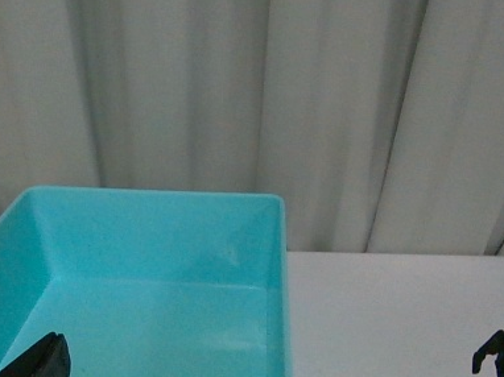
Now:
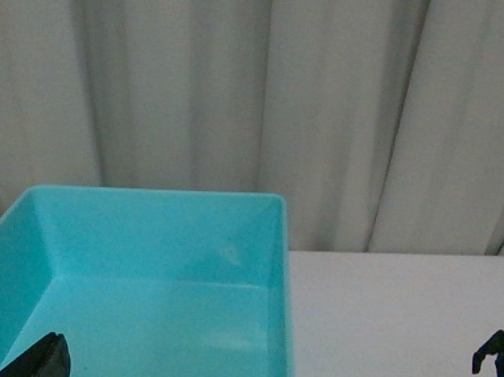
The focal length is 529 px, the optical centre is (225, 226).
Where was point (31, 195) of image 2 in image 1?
[28, 196]
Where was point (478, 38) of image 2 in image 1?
[476, 38]
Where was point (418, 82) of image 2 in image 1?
[416, 82]
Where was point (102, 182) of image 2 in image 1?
[100, 183]
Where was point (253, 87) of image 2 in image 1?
[251, 87]
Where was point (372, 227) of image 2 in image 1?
[371, 227]
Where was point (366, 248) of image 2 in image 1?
[365, 248]
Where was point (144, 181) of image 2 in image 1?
[142, 182]
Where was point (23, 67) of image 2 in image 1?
[20, 68]
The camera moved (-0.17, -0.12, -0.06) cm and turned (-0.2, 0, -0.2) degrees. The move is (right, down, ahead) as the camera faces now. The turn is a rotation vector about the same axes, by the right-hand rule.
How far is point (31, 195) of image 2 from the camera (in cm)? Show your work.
Same point in image 1: (28, 196)
Lens distortion: small
Without the rotation = (28, 196) rotated by (0.2, 0, 0.2) degrees = (28, 193)
Disparity in x = 28 − 31 = -3 px, too small to triangulate
Depth by eye ≈ 49.6 cm
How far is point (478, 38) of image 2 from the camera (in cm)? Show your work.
Same point in image 1: (476, 38)
Lens distortion: small
Without the rotation = (476, 38) rotated by (0.2, 0, 0.2) degrees = (477, 37)
Disparity in x = 477 − 478 = -1 px, too small to triangulate
Depth by eye ≈ 43.2 cm
